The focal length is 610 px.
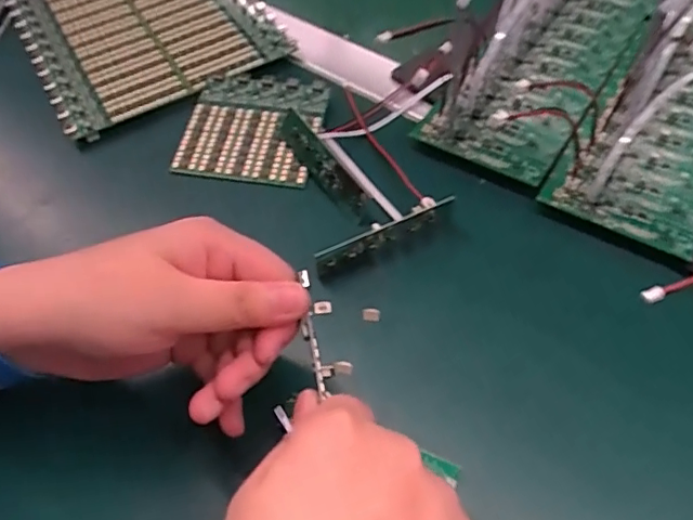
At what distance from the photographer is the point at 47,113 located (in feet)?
1.51

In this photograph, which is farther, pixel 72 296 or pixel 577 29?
pixel 577 29

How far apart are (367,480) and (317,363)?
0.06m

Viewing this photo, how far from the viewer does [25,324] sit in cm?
23.8

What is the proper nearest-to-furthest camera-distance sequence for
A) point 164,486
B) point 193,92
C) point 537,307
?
point 164,486 → point 537,307 → point 193,92

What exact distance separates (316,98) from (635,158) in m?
0.21

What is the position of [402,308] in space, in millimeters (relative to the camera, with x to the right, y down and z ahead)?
(32, 28, 355)

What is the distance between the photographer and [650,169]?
36.2 centimetres

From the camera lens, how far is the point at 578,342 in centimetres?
38.4

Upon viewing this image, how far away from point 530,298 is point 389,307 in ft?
0.29

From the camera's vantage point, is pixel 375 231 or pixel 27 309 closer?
pixel 27 309

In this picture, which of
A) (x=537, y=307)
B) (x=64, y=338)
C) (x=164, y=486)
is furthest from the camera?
(x=537, y=307)

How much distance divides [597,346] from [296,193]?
0.692 ft

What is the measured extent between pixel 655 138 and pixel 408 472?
0.29 m

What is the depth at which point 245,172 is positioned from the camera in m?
0.39

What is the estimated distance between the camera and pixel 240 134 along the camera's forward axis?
40.9 centimetres

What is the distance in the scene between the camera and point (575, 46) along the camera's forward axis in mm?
445

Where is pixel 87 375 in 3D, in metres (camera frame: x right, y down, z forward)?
(-0.110, 0.049, 0.256)

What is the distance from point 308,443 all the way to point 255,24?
16.73 inches

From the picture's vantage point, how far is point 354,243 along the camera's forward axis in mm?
326

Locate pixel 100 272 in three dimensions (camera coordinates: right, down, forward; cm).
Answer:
(-9.7, 0.5, 24.0)

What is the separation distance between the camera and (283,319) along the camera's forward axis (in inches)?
9.50
